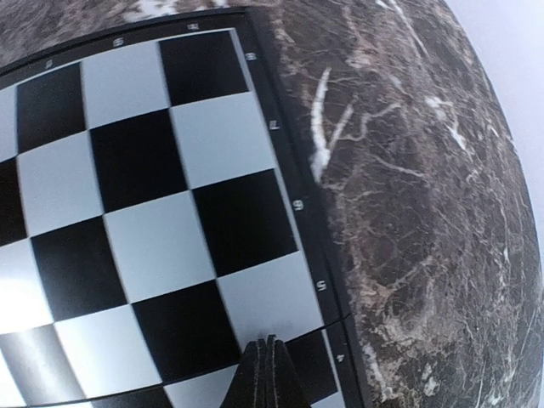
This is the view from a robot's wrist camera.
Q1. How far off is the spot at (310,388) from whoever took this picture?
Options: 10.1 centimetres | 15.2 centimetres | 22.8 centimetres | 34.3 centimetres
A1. 10.1 centimetres

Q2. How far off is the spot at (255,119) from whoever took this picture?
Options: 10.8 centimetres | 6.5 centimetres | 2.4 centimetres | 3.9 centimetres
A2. 10.8 centimetres

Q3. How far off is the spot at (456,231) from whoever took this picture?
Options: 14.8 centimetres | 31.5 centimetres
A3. 14.8 centimetres

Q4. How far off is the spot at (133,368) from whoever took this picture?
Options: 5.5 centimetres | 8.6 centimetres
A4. 8.6 centimetres

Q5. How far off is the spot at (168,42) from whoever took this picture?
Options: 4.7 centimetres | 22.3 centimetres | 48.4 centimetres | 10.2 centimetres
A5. 10.2 centimetres

